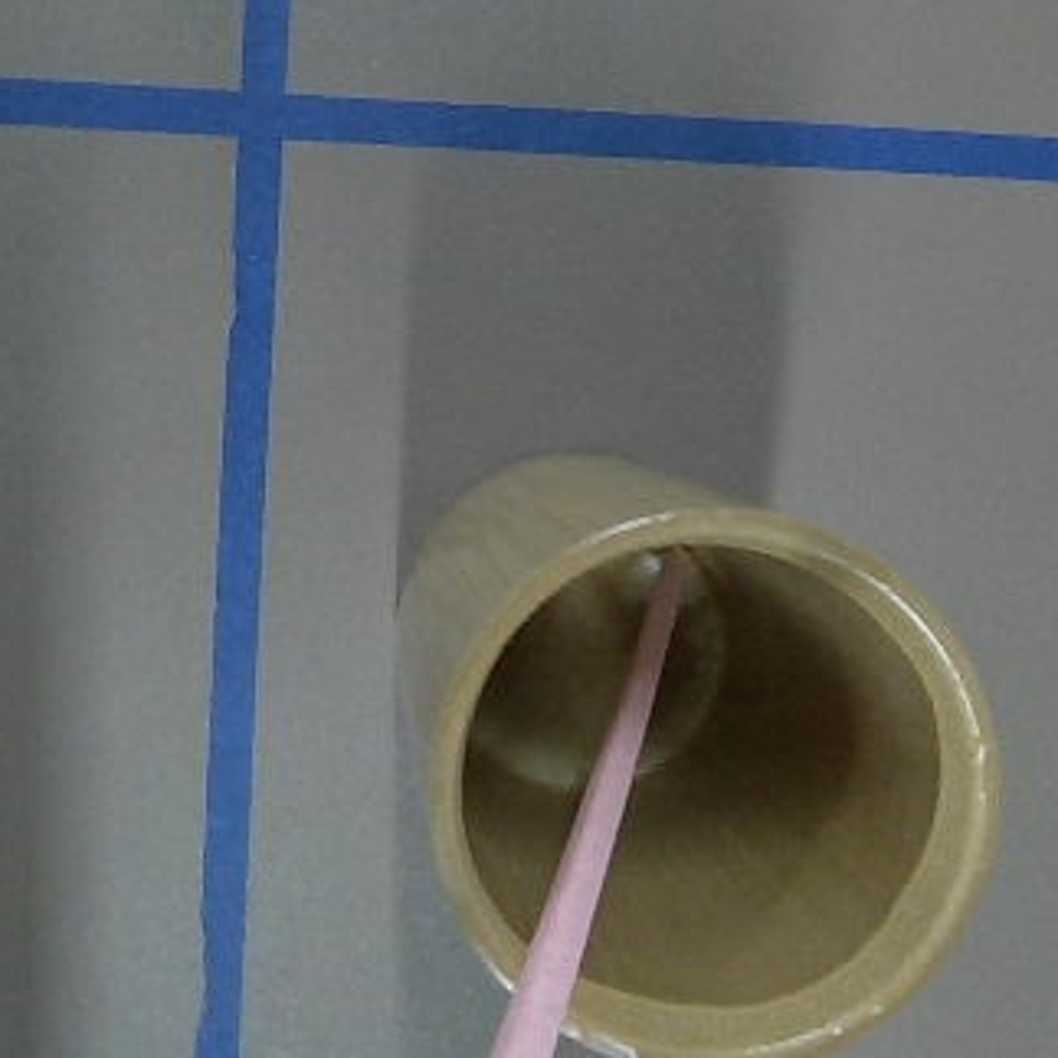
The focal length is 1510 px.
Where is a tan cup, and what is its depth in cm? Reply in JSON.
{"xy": [813, 807], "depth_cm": 26.3}
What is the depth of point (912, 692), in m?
0.226
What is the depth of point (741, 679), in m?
0.322
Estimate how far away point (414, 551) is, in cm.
33.8
